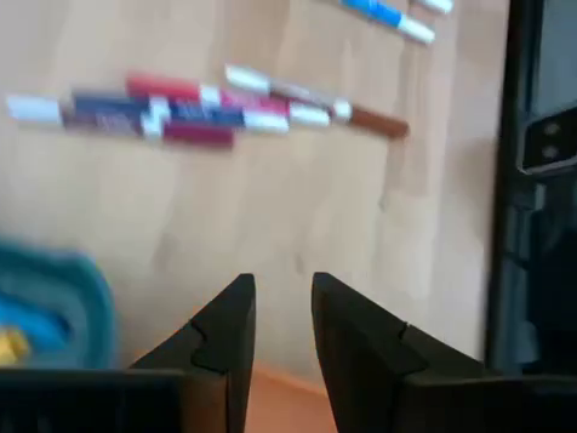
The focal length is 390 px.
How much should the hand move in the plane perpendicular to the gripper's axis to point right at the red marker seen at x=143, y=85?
71 millimetres left; 52 millimetres up

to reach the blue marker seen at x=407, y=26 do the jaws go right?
yes

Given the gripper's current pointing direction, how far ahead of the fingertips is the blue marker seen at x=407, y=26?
about 239 millimetres

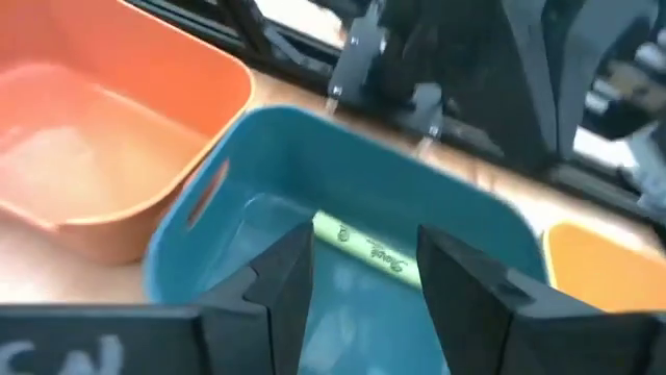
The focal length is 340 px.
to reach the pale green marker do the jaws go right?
no

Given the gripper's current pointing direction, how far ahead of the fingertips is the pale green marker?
about 127 millimetres

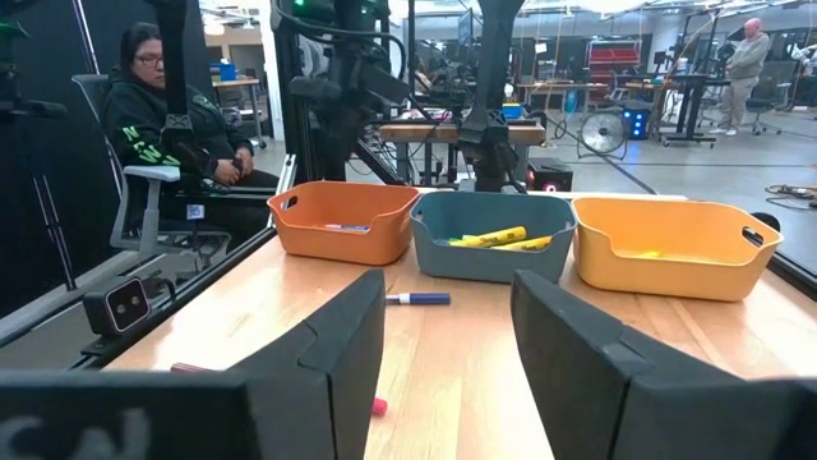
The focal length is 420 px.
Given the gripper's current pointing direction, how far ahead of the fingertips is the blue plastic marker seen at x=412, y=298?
about 330 millimetres

